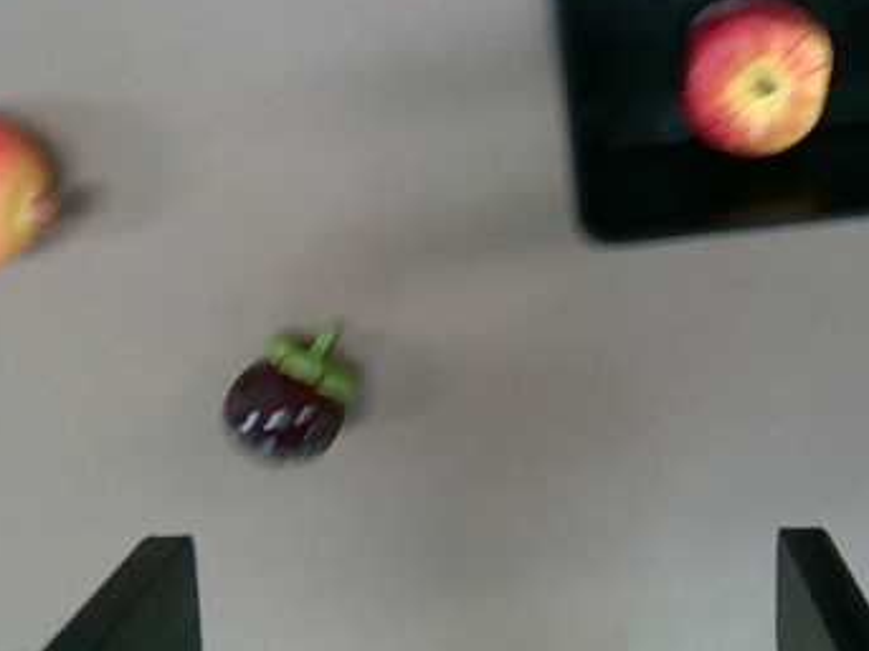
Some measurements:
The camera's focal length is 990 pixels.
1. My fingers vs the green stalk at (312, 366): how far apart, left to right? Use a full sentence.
Lining my fingers up with the green stalk at (312, 366) takes a sideways move of 11.6 centimeters left.
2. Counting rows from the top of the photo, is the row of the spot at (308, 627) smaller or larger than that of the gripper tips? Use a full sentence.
The row number is larger for the spot at (308, 627).
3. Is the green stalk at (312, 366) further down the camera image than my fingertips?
No.
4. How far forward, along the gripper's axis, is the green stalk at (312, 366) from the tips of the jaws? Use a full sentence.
Depth-wise, along the approach, the green stalk at (312, 366) lies in front of the fingers by 34.0 centimeters.
